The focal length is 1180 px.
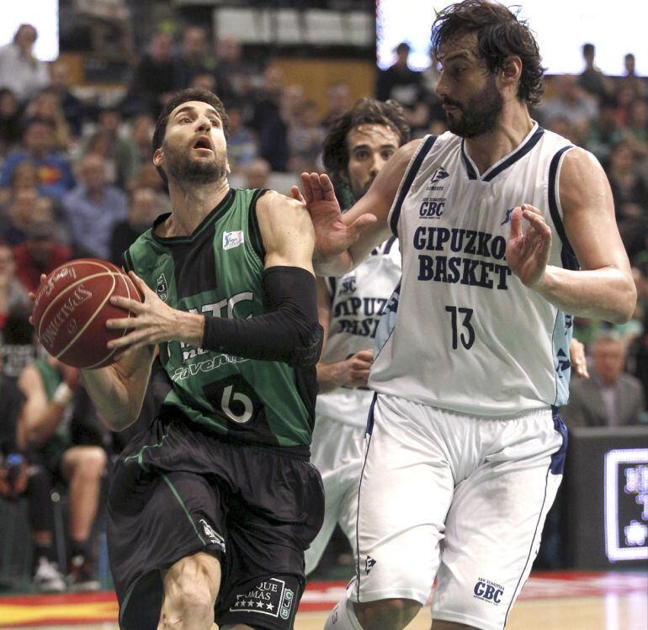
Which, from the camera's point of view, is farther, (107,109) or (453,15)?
(107,109)

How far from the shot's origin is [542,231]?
134 inches

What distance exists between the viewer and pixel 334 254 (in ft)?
13.8

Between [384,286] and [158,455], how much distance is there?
6.23 feet

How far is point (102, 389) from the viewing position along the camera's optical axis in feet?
12.8

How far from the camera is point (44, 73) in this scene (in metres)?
12.7

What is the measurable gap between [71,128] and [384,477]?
31.4 ft

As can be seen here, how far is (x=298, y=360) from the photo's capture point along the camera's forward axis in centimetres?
361

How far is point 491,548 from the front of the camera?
3703mm

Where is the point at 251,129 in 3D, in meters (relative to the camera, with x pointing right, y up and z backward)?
(-0.83, 2.11, -13.39)

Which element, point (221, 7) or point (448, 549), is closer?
point (448, 549)

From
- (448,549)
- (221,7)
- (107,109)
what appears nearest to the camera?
(448,549)

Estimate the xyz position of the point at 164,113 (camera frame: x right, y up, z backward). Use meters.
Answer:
(-0.57, 0.72, -4.23)

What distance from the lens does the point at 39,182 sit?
11.0 m

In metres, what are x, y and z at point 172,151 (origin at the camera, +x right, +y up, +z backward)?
(-0.52, 0.56, -4.01)

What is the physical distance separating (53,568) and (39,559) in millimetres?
108

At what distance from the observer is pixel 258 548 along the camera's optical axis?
366 cm

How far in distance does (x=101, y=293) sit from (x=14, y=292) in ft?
18.9

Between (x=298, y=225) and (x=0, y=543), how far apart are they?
5.05 meters

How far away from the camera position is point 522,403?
3.91m

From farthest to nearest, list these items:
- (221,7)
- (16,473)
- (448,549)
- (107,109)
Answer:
(221,7)
(107,109)
(16,473)
(448,549)

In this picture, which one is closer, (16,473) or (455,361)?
(455,361)

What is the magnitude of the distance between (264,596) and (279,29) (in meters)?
12.9
